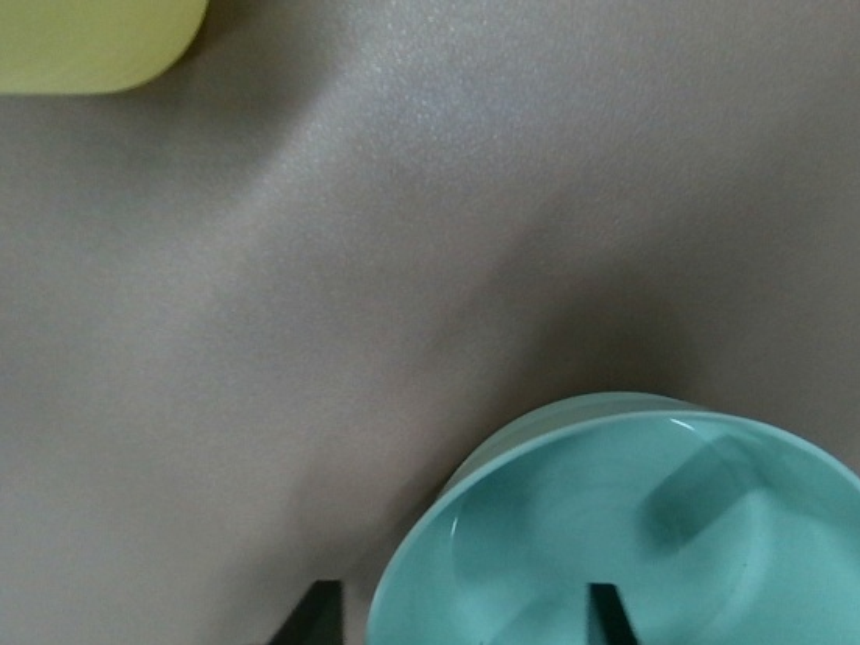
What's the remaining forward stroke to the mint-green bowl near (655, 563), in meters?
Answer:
0.011 meters from the fingertips.
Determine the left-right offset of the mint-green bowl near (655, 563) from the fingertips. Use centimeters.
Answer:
5.4 centimeters to the right, roughly.
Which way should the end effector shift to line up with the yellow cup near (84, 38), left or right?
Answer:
Pretty sure it's left.
